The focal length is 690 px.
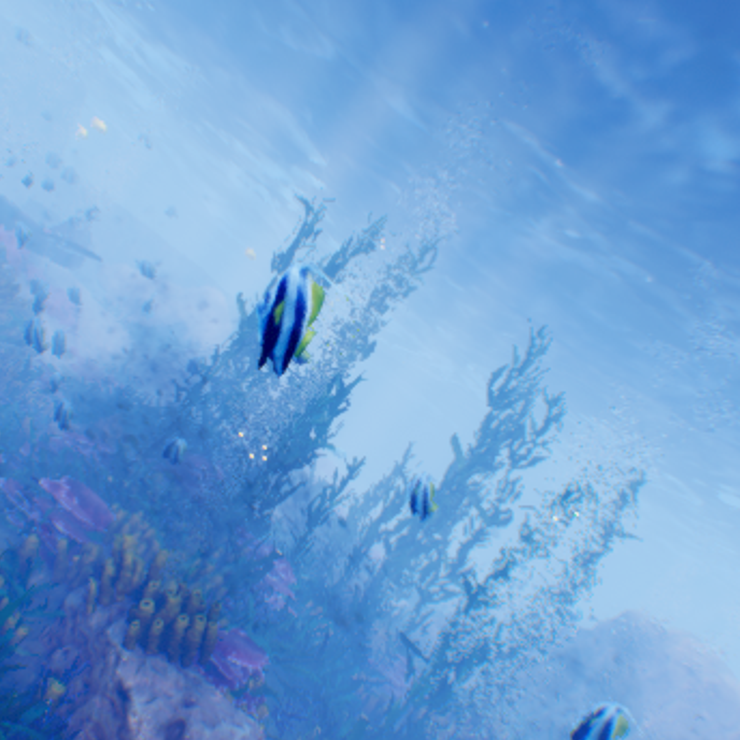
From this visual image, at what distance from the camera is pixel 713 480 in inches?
1348

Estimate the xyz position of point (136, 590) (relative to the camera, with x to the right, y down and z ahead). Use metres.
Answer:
(-2.72, 2.55, 7.72)

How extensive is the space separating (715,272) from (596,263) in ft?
13.8

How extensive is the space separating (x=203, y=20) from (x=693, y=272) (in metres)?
18.5

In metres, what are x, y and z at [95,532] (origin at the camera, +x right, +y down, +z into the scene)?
(-3.76, 2.21, 9.05)

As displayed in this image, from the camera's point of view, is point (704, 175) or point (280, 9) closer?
point (704, 175)

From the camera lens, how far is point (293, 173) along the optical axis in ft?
113

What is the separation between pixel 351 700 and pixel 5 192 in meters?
34.9

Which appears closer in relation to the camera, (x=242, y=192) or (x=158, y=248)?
(x=158, y=248)

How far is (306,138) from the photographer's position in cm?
2862

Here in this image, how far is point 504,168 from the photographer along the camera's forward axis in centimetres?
1993

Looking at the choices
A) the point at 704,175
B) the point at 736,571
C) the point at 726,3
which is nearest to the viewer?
the point at 726,3

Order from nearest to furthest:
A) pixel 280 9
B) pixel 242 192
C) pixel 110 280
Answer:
1. pixel 280 9
2. pixel 110 280
3. pixel 242 192

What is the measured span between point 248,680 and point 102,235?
1450 inches

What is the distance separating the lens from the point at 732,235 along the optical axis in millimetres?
15934

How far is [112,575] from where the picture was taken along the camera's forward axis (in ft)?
25.3

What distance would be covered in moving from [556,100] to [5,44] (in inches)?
1424

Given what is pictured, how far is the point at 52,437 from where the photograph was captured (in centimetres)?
1149

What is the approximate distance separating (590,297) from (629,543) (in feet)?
202

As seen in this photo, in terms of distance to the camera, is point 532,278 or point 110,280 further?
point 110,280

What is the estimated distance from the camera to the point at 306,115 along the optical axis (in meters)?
26.2

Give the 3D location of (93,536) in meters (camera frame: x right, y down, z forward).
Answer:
(-3.83, 2.29, 9.15)

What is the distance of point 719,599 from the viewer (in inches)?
2743
